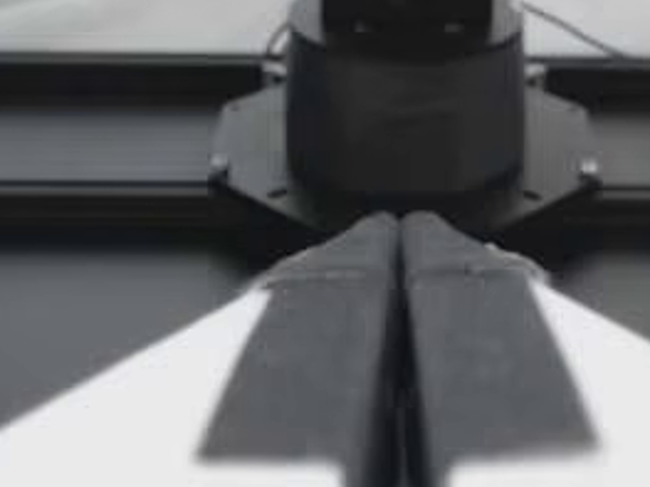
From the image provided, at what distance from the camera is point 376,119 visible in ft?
2.190

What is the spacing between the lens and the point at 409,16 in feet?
2.168

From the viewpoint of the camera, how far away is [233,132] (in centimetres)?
76.2

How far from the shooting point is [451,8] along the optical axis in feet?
2.158

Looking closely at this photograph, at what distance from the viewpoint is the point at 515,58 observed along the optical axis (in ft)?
2.246

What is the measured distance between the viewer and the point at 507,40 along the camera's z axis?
67.0 centimetres

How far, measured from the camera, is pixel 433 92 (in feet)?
2.164

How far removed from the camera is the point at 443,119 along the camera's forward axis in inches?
26.27

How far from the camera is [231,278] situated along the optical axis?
709 mm
